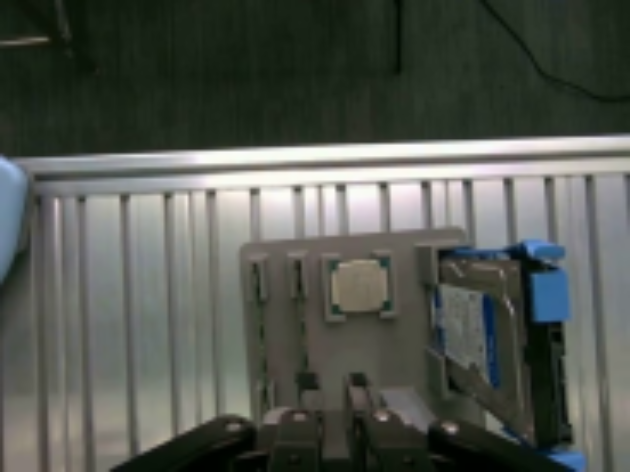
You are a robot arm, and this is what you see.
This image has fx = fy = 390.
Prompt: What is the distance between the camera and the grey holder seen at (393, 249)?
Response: 35.3 centimeters

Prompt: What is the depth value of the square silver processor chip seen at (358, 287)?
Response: 33.7 centimeters

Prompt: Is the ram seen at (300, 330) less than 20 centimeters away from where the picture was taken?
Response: no

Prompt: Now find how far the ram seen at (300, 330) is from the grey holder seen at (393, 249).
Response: 11.2 centimeters

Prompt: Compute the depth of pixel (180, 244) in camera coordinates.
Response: 35.5 centimeters

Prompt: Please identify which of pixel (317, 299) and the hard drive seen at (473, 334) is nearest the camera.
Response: the hard drive seen at (473, 334)

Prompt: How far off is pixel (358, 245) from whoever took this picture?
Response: 35.3 centimeters

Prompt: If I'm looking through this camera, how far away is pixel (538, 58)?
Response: 127.3 centimeters

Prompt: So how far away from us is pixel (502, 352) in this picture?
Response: 22.6 centimeters

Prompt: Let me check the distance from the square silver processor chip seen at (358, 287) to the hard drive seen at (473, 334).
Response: 10.3 centimeters

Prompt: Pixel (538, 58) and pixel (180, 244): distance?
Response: 140.3 centimeters

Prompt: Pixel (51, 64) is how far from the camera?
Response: 119.0 centimeters

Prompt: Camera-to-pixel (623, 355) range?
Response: 36.5 centimeters

